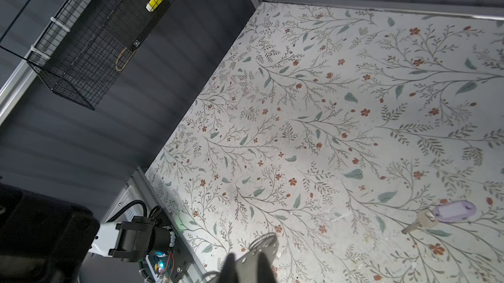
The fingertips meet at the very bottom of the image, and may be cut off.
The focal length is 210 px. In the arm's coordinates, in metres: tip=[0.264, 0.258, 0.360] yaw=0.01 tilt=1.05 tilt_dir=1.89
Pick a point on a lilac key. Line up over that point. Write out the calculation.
Lilac key: at (440, 216)
Going straight down, the gripper lands at: (346, 272)
Gap right in the picture ≈ 0.150 m
Gap up in the picture ≈ 0.070 m
Picture right, in the arm's axes = (cos(yaw), sin(yaw)) = (cos(0.01), sin(0.01)) = (1.000, 0.010)
Picture up, in the arm's axes = (-sin(yaw), cos(yaw)) = (-0.010, 1.000)
Move = gap right × picture right + gap up × picture up = 0.150 × (1.000, 0.010) + 0.070 × (-0.010, 1.000) = (0.149, 0.072) m
Goal = tip + move = (0.264, 0.258) + (0.149, 0.072) = (0.413, 0.330) m
Length of the move = √(0.149² + 0.072²) = 0.165 m
Lined up before the move (within 0.02 m)? 0.165 ≥ 0.02, so no
